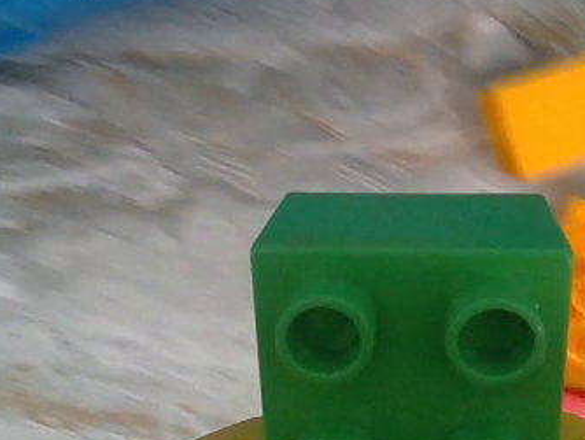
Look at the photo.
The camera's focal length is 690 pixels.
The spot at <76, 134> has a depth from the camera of 257mm.
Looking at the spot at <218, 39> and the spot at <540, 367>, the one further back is the spot at <218, 39>.
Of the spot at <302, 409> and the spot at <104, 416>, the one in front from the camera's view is the spot at <302, 409>.
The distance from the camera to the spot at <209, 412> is 264mm.
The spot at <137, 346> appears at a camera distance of 263mm.
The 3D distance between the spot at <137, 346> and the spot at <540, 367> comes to 216mm.
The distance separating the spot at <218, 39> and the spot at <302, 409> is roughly 199mm.
